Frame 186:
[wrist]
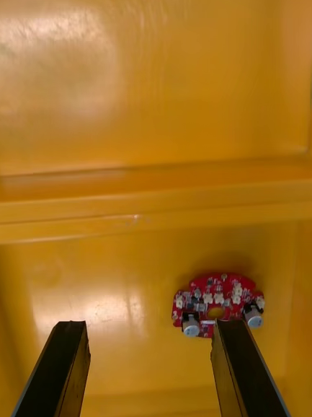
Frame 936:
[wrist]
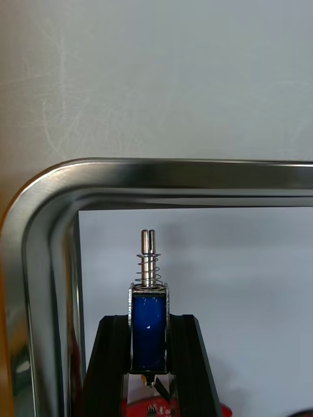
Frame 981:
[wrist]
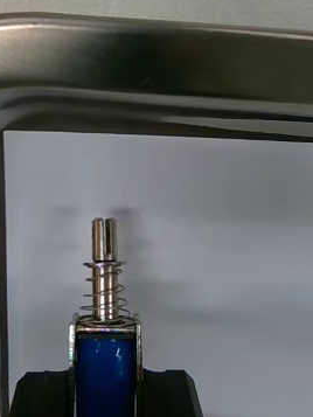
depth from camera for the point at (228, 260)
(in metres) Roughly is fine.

0.12

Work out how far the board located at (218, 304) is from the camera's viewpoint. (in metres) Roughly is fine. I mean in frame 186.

0.29

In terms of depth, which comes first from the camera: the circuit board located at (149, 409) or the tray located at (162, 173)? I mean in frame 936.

tray

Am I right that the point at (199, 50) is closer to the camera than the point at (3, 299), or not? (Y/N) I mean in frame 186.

Y.

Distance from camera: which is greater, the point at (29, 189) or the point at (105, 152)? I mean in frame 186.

point at (105, 152)

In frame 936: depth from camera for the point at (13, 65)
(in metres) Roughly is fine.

0.12

